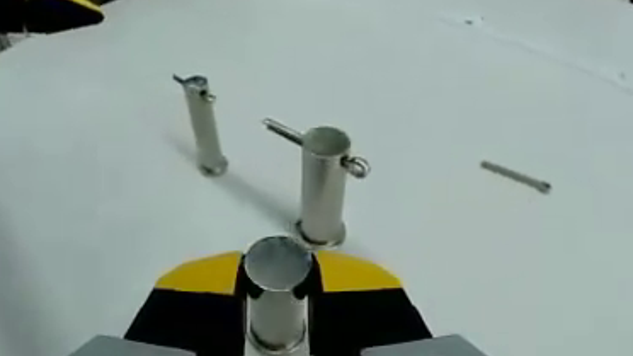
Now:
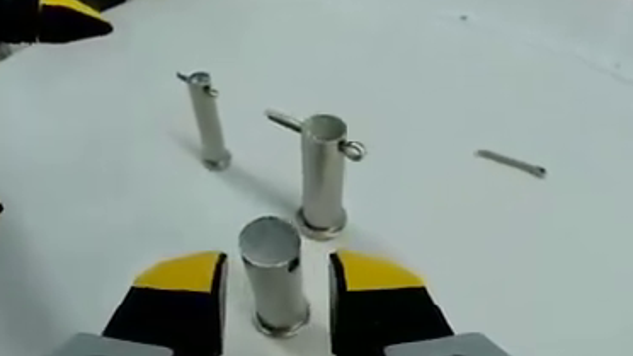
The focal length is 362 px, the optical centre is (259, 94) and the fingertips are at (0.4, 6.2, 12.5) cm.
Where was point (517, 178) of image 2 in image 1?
[520, 192]
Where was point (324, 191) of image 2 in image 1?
[323, 205]
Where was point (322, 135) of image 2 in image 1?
[324, 150]
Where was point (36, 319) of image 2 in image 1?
[28, 322]
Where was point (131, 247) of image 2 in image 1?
[125, 250]
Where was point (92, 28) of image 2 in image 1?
[82, 17]
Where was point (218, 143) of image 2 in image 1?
[215, 150]
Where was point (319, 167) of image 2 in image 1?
[319, 182]
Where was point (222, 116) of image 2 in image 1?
[218, 122]
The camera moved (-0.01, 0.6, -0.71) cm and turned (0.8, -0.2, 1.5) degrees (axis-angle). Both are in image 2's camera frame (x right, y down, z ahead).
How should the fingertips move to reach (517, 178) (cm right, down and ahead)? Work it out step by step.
In image 1: (520, 192)
Lens distortion: too large to triangulate
Depth by eye ≈ 18.1 cm
Right of the camera ≈ 16.3 cm
Down from the camera ≈ 5.3 cm
From the fingertips = (right, down, depth) - fingertips = (16.3, 5.3, 18.1) - (0.4, 6.2, 12.5) = (15.9, -0.9, 5.6) cm
Would closing now pinch that exact spot? no
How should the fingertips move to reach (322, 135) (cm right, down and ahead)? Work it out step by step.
In image 1: (324, 150)
Lens distortion: small
Without the rotation = (324, 150) rotated by (-0.8, 0.2, -1.5) degrees = (327, 153)
Disparity in y = 153 - 135 = 18 px
Pixels from centre = 153 - 94 = 59 px
Depth = (focal length × move down - pixels from centre × move ahead) / disparity = (362 × 0.6 - 59 × (-0.71)) / 18 = (217.2 - (-41.89)) / 18 = 259.09 / 18 = 14.4 cm
Right of the camera = (x - centre x) × depth / focal length = (322 - 259) × 14.4 / 362 = 2.5 cm
Down from the camera = (y - centre y) × depth / focal length = (135 - 94) × 14.4 / 362 = 1.6 cm
From the fingertips = (right, down, depth) - fingertips = (2.5, 1.6, 14.4) - (0.4, 6.2, 12.5) = (2.1, -4.6, 1.9) cm
Would closing now pinch that exact spot? no
